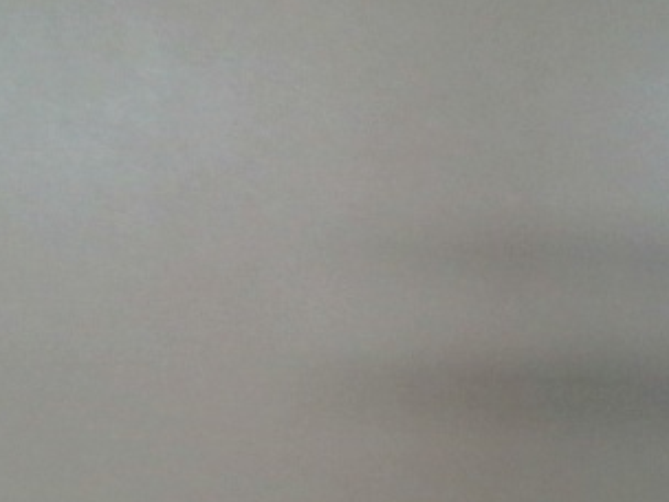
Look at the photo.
Looking through the camera, the point at (62, 269) is about 58.8 cm away.
The camera is separated from the point at (260, 84) by 57.8 cm.
In camera coordinates, the point at (251, 247) has a depth of 58.7 cm.
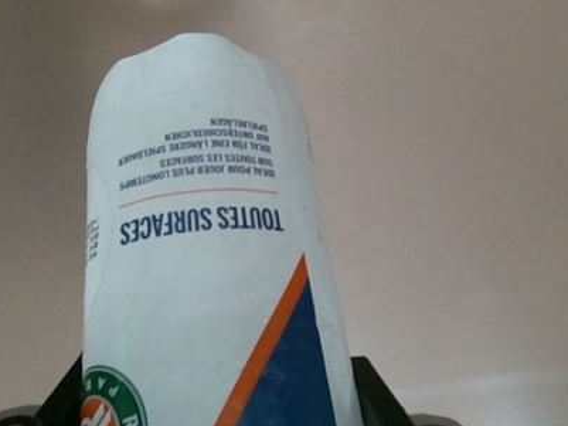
Looking through the camera, the point at (146, 34) is about 25.4 cm away.
The camera is separated from the point at (560, 276) by 45.9 cm.
In camera coordinates, the point at (333, 164) has a depth of 33.3 cm.
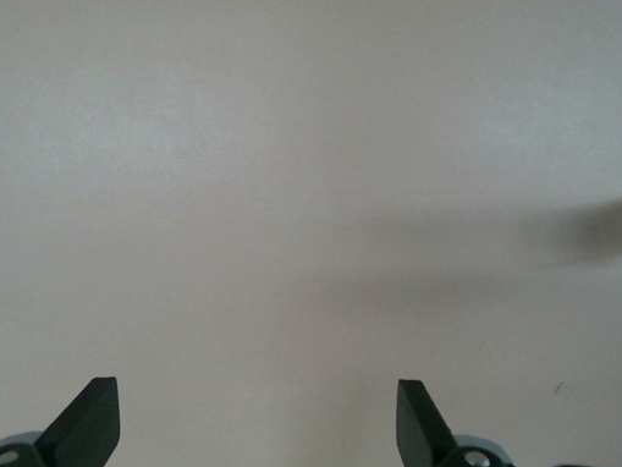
Looking through the camera, the point at (169, 119) is about 62.3 cm away.
The camera is separated from the point at (246, 267) by 65.4 cm.
In camera coordinates, the point at (449, 97) has a depth of 63.4 cm.
